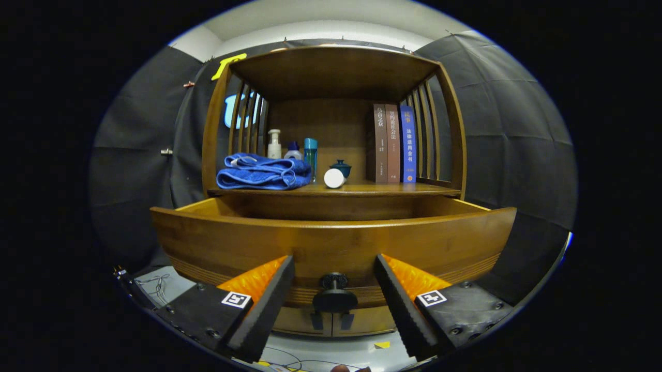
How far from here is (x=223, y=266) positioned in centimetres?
16.0

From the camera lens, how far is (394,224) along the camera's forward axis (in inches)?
6.04

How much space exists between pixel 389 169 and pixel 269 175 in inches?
12.78

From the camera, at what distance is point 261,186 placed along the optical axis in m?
0.296

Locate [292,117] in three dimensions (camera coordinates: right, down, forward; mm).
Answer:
(-167, -340, 593)

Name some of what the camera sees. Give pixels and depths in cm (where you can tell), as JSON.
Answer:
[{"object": "countertop", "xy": [362, 189], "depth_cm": 30.7}, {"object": "dark drawer knob", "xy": [334, 281]}, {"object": "small capped bottle", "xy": [293, 151], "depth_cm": 51.1}, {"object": "white pump bottle", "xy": [274, 144], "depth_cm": 48.7}, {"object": "wooden cabinet", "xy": [333, 72], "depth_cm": 37.3}, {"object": "folded blue towel", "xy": [261, 173], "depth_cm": 29.6}]

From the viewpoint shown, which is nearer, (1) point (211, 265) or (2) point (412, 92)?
(1) point (211, 265)

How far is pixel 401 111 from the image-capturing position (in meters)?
0.425

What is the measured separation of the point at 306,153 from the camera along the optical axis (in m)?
0.487

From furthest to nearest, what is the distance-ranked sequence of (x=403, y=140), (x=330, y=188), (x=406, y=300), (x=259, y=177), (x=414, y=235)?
(x=403, y=140), (x=330, y=188), (x=259, y=177), (x=414, y=235), (x=406, y=300)

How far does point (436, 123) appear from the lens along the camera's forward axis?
0.357 meters

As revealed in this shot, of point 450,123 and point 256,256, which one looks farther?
point 450,123

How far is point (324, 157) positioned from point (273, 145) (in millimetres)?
205

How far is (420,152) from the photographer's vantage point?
17.95 inches

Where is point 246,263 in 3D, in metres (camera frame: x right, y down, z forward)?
(-0.101, 0.093, 0.159)

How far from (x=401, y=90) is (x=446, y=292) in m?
0.651

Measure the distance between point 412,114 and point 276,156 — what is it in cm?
44.4

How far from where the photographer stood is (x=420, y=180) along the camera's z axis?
46.7 centimetres
